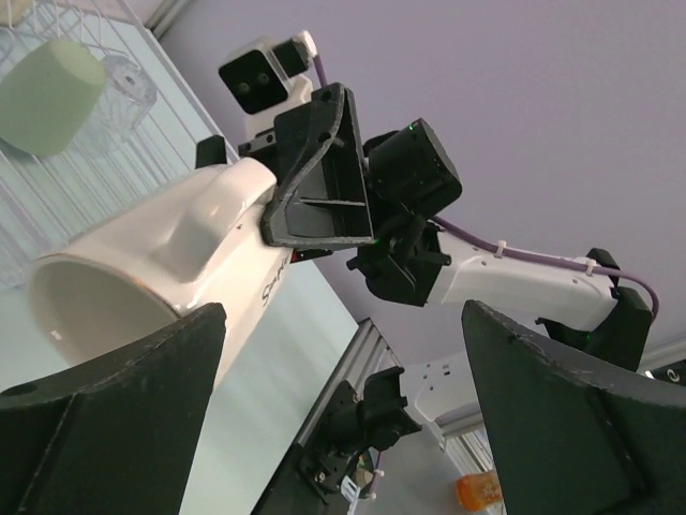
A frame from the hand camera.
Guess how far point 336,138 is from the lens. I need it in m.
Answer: Roughly 0.250 m from the viewpoint.
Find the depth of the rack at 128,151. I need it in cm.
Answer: Roughly 57.1 cm from the viewpoint.
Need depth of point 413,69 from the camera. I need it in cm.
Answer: Roughly 72.0 cm from the viewpoint.
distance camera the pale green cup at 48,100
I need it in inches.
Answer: 15.6 in or so.
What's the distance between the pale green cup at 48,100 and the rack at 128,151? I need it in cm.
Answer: 17.6 cm or so.
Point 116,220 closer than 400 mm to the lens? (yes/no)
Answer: Yes.
